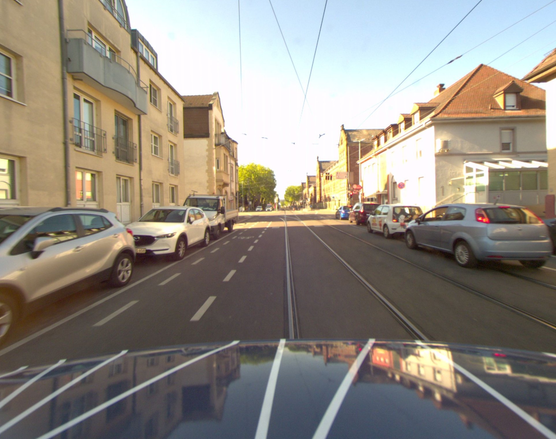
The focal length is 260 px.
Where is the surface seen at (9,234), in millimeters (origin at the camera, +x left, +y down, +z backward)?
(3645, 203, -3677)

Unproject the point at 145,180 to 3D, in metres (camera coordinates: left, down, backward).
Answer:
(6.68, -1.99, -13.36)

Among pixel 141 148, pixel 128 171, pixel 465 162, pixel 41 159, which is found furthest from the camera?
pixel 465 162

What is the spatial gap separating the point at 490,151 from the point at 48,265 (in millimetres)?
25019

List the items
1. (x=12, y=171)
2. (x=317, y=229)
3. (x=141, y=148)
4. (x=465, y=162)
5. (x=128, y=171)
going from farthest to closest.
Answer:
(x=465, y=162), (x=317, y=229), (x=141, y=148), (x=128, y=171), (x=12, y=171)

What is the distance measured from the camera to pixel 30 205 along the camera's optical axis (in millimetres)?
7421

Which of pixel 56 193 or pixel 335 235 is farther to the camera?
pixel 335 235

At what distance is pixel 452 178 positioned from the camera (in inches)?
760

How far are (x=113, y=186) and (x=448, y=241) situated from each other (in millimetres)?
11925

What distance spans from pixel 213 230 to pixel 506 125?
22.3m

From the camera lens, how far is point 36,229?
387 centimetres

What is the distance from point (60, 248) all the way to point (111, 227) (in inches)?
49.6

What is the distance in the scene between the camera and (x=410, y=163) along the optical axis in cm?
2299

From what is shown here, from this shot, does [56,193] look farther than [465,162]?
No

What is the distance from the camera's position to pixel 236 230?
59.8ft

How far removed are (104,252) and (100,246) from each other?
6.1 inches

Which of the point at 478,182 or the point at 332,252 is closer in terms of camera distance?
the point at 332,252

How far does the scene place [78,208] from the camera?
30.8 ft

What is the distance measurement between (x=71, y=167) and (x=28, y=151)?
147 cm

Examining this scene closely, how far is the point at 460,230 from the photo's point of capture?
598 cm

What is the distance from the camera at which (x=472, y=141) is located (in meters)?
19.1

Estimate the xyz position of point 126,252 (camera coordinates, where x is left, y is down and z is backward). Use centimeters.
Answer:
(317, 68, -564)

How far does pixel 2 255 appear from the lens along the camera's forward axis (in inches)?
132
